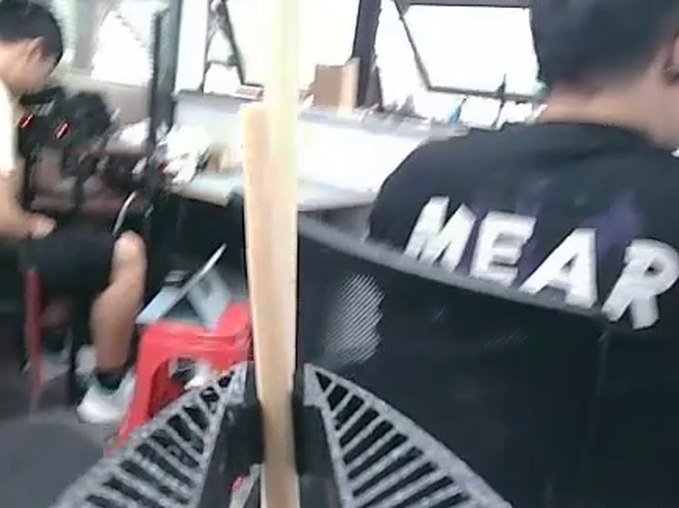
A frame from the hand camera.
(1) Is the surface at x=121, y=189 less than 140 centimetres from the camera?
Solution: nope
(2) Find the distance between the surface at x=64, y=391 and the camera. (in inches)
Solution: approx. 73.2 inches
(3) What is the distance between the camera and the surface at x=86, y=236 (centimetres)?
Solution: approx. 175.5 centimetres
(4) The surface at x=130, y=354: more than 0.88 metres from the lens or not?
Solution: yep
